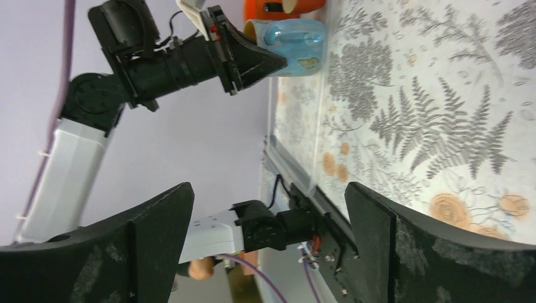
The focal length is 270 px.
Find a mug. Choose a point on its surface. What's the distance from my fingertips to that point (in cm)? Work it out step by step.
Where the fingertips would meet: pixel (269, 188), depth ≈ 14.9 cm
Mug: pixel (291, 37), depth ≈ 39.0 cm
Ahead = object depth − fingertip depth = 39.0 − 14.9 = 24.1 cm
Right of the fingertips ≈ 3.0 cm
Down from the fingertips ≈ -18.6 cm
Total distance = √(ahead² + right² + down²) = √(24.1² + 3.0² + (-18.6)²) = 30.6 cm
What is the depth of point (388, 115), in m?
0.320
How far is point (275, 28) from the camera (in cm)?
37.1
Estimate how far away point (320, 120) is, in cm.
47.1
